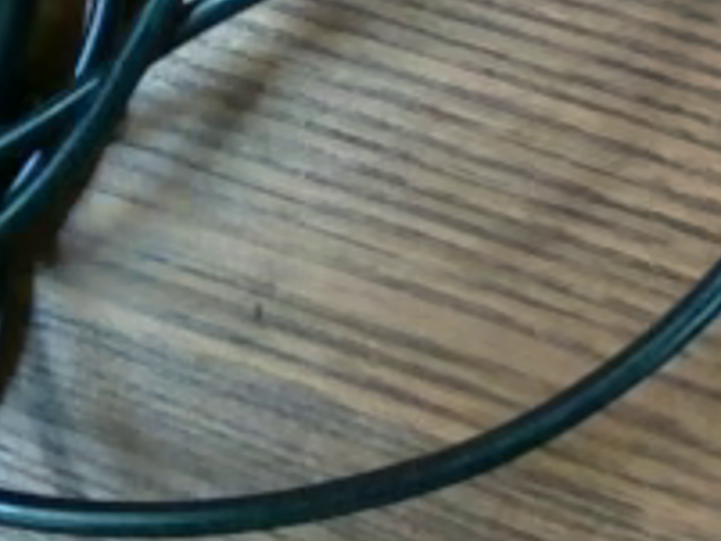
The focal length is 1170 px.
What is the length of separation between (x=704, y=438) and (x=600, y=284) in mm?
20

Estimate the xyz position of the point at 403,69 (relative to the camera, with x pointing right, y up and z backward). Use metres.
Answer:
(0.005, 0.022, -0.126)

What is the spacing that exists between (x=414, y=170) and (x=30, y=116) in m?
0.042

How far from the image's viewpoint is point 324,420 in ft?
0.435

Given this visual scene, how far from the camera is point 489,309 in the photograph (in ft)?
0.415

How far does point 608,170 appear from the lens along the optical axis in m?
0.122

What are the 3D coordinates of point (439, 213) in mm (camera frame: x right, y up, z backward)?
(9, 6, -126)

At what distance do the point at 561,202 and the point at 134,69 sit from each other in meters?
0.046

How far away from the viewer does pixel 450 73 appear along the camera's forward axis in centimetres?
12.4

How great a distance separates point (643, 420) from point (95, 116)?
67mm

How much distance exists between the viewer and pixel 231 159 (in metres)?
0.131

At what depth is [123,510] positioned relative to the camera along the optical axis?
0.386ft

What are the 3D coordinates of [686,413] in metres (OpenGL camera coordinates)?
(0.035, -0.015, -0.123)

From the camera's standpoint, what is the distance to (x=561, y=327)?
0.125 meters

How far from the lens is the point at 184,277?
13.5cm

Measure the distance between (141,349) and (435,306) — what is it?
3.5cm

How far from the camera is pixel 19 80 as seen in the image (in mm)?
133

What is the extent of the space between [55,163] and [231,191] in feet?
0.063
